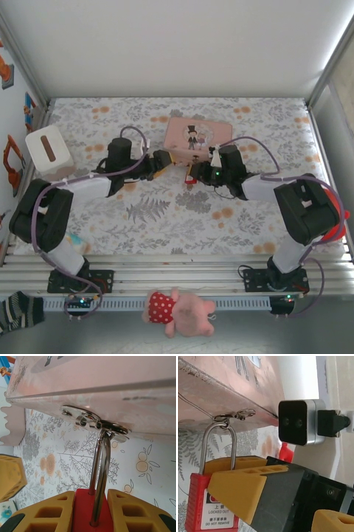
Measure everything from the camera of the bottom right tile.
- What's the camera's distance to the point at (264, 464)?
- 21.1 centimetres
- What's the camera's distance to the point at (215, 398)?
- 13.8 centimetres
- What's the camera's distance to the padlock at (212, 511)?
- 16.7 centimetres
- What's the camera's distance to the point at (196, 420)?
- 17.9 centimetres
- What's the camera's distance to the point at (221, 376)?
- 12.4 centimetres
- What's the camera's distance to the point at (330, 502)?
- 18.9 centimetres
